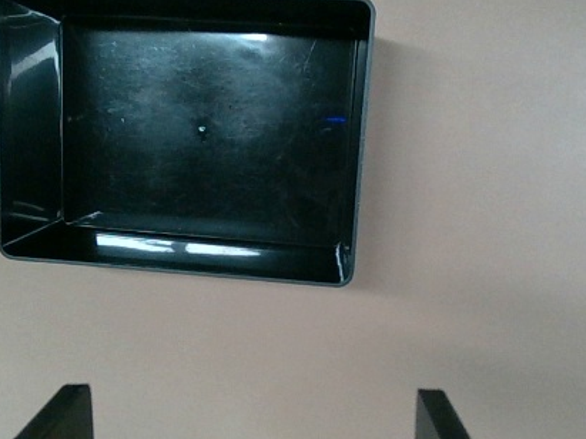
Check whether the distance from the camera to the box at (30,114) is below 20 cm. Reply YES or NO.
NO
distance from camera to the surface at (287,298) in cm?
The camera is 59.7 cm from the surface at (287,298).
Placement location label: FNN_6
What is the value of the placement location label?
FNN_6
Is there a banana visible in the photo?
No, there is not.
Along the viewing direction, how far away is the surface at (261,411) in cm?
The camera is 62.4 cm from the surface at (261,411).
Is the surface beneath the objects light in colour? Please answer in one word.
Yes
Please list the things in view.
Black tray, pale surface, two dark gripper fingertips
